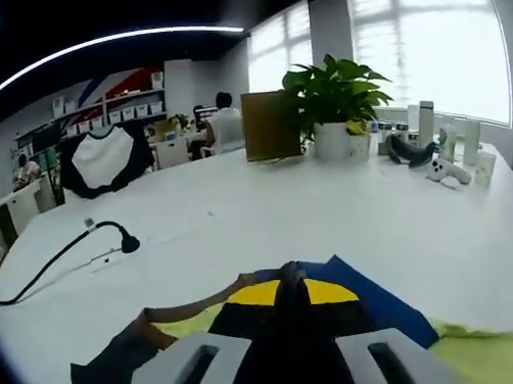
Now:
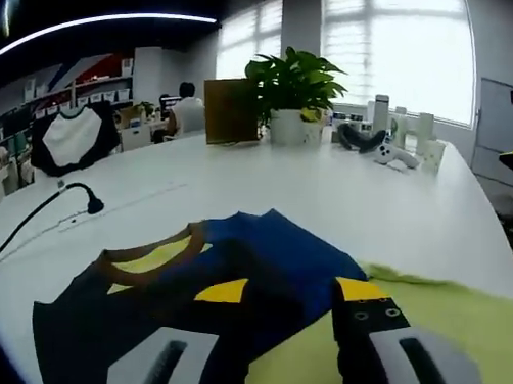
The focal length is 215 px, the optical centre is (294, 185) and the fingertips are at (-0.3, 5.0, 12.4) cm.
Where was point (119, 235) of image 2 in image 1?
[160, 278]
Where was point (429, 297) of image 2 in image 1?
[493, 351]
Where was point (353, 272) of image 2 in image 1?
[426, 334]
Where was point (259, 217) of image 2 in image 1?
[321, 266]
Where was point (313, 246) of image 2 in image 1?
[384, 304]
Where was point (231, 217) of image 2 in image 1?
[287, 265]
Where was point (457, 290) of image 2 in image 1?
out of view
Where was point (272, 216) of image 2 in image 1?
[336, 265]
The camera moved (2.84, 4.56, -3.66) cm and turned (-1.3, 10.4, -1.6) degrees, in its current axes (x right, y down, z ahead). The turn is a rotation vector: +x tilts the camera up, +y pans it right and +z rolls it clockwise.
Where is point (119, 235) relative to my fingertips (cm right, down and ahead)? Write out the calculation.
Match in image 1: (160, 278)
Lens distortion: too large to triangulate
Estimated depth ≈ 21.2 cm
Right of the camera ≈ -23.7 cm
Down from the camera ≈ 6.8 cm
From the fingertips = (right, down, depth) − fingertips = (-23.7, 6.8, 21.2) − (-0.3, 5.0, 12.4) = (-23.4, 1.8, 8.8) cm
Between the fingers? no
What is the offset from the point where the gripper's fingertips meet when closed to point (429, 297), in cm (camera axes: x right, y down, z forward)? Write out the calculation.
Match in image 1: (493, 351)
Lens distortion: too large to triangulate
Estimated depth ≈ 14.8 cm
Right of the camera ≈ 12.3 cm
Down from the camera ≈ 10.3 cm
From the fingertips = (right, down, depth) − fingertips = (12.3, 10.3, 14.8) − (-0.3, 5.0, 12.4) = (12.6, 5.3, 2.4) cm
Between the fingers? no
